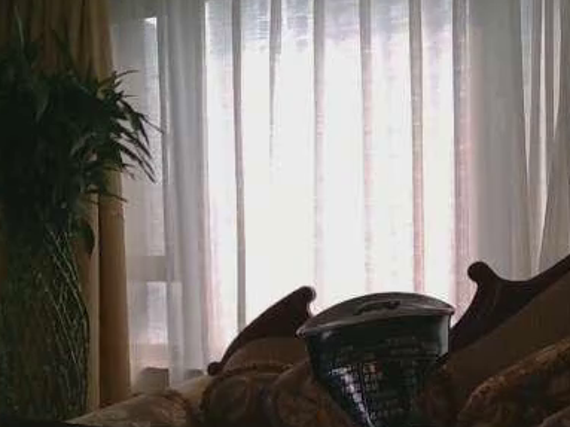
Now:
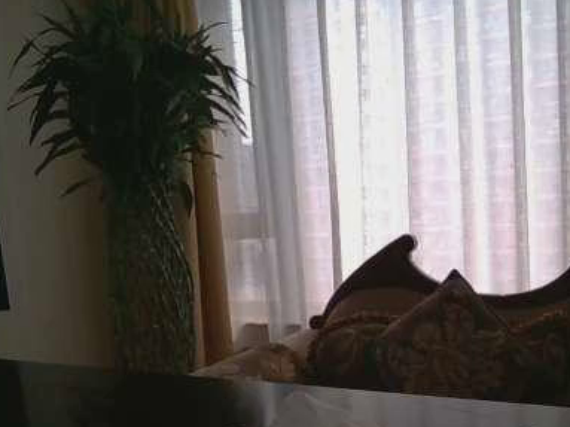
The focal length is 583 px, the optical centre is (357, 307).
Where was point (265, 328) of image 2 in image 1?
[166, 372]
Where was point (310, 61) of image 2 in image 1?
[224, 114]
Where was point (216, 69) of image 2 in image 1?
[126, 114]
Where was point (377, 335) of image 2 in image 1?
[269, 383]
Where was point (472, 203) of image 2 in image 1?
[374, 258]
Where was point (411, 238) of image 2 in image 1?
[310, 290]
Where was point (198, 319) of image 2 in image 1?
[95, 362]
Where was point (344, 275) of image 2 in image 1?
[246, 323]
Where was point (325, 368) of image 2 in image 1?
[217, 415]
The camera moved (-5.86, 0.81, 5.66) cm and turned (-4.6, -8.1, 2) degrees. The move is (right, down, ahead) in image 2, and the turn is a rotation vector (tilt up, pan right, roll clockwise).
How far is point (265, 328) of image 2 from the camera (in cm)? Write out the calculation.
Same point in image 1: (166, 372)
Lens distortion: small
With the camera's turn undone = (166, 372) rotated by (4.6, 8.1, -2) degrees = (256, 328)
Parallax in x = 256 - 265 = -9 px, too small to triangulate
Estimated depth ~ 279.6 cm
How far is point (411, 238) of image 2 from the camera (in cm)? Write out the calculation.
Same point in image 1: (310, 290)
Lens distortion: small
With the camera's turn undone = (310, 290) rotated by (4.6, 8.1, -2) degrees = (391, 243)
Parallax in x = 391 - 411 = -20 px
Pixels from centre = 391 - 357 = 34 px
Depth = (focal length * move right - pixels from centre * move ahead) / parallax = (583 * (-5.86) - 34 * 5.66) / (-20) = (-3416.38 - 192.44) / (-20) = -3608.82 / (-20) = 180.4 cm
